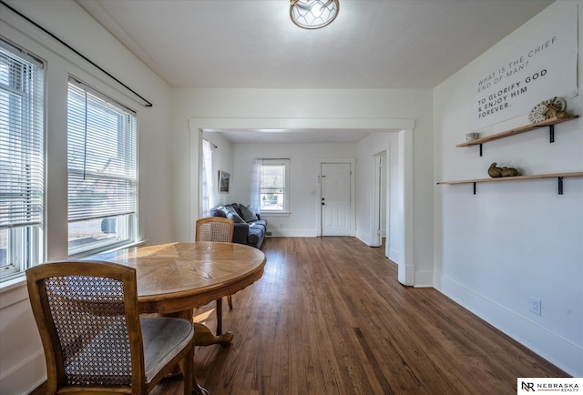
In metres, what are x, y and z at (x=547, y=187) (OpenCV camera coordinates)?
(1.84, -0.07, 1.64)

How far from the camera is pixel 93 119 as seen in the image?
1.78 m

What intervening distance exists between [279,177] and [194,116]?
10.9 ft

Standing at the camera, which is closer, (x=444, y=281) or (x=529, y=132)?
(x=529, y=132)

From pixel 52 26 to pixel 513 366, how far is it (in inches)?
148

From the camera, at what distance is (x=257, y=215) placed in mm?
5699

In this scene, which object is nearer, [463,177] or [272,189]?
[463,177]

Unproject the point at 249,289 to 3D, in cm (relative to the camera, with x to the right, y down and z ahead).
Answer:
(-51, 111, 274)

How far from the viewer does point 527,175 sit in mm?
1747

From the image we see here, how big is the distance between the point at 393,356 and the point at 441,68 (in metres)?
2.77

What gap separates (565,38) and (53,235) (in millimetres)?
3599

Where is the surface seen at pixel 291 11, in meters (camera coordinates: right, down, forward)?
(0.00, -1.23, 1.50)

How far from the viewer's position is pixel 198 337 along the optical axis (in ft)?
5.33

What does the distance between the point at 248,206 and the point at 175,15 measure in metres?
4.42

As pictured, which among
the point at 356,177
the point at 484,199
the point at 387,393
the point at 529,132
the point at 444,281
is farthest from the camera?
the point at 356,177

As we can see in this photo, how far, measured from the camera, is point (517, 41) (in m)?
1.85

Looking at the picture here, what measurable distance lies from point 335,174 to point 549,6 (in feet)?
14.7

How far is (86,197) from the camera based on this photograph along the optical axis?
1.71 m

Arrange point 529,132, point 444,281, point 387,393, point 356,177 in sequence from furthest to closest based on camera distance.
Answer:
point 356,177 → point 444,281 → point 529,132 → point 387,393

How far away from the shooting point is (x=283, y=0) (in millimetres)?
1541

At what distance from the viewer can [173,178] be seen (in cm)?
284

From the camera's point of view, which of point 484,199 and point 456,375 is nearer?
point 456,375

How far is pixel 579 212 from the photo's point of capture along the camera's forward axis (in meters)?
1.46
